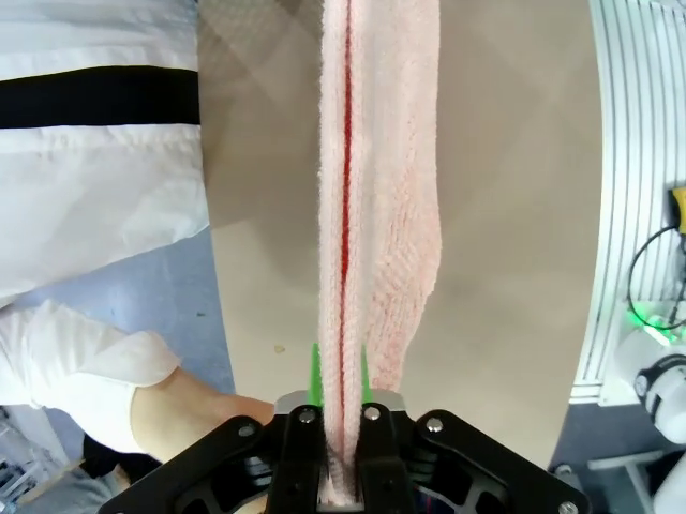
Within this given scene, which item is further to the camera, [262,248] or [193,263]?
[193,263]

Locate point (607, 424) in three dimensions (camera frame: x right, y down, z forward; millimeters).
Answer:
(1310, 798, 1485)

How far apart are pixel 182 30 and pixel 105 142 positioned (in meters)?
0.254

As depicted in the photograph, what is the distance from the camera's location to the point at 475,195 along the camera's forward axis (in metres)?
0.501

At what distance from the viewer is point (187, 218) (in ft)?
1.972

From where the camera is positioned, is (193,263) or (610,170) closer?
(610,170)

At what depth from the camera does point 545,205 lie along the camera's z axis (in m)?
0.481

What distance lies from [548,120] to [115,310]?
215.3 centimetres

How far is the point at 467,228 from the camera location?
0.516 metres

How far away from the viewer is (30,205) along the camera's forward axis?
318 millimetres

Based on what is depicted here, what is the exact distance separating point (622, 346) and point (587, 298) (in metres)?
0.251

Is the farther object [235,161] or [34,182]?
[235,161]

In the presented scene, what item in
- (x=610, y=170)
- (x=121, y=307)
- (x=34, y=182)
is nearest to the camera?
(x=34, y=182)

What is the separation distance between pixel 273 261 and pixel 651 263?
2.293ft

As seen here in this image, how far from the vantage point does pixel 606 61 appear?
1.652 ft

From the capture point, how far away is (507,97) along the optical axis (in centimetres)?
45.4

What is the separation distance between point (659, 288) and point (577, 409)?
120.5cm

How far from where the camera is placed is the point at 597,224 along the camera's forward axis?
46.8 cm

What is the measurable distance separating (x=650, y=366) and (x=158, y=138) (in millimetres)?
878

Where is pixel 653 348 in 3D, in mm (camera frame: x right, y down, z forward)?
(571, 157, 537)

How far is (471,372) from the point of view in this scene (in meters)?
0.573

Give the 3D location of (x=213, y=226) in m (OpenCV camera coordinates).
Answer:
(-0.206, -0.059, 0.603)

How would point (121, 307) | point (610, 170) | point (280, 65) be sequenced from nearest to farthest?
point (280, 65), point (610, 170), point (121, 307)
